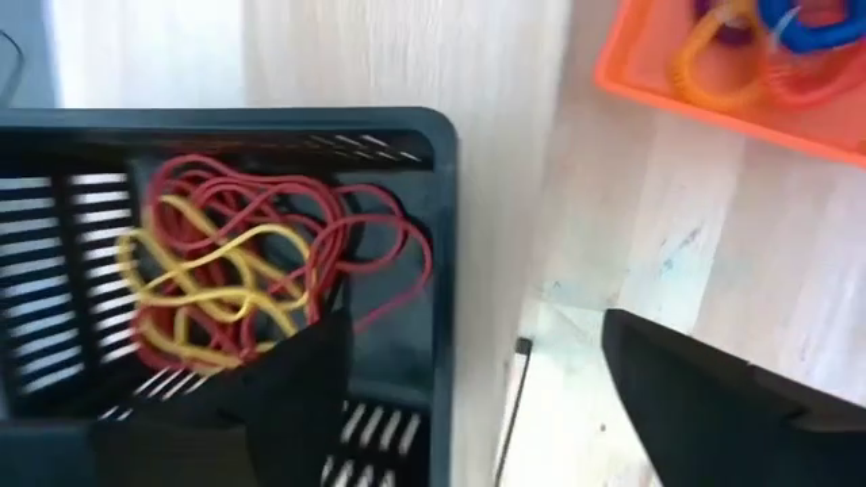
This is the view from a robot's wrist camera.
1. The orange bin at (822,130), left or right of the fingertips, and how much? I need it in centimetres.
19.2cm to the right
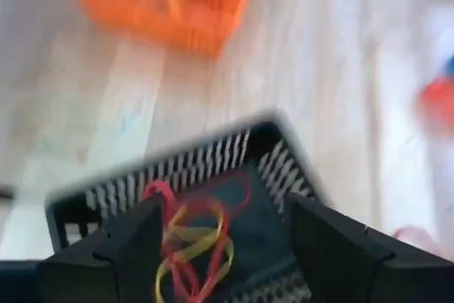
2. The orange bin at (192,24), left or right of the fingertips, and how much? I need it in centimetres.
1.5cm to the left
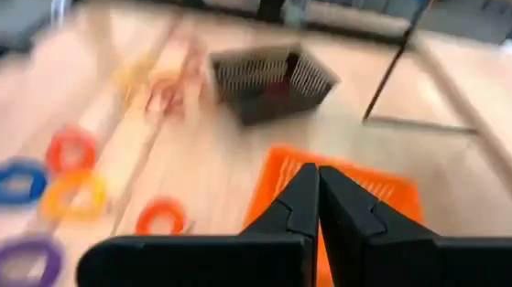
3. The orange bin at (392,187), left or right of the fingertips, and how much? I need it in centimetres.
9.6cm to the right
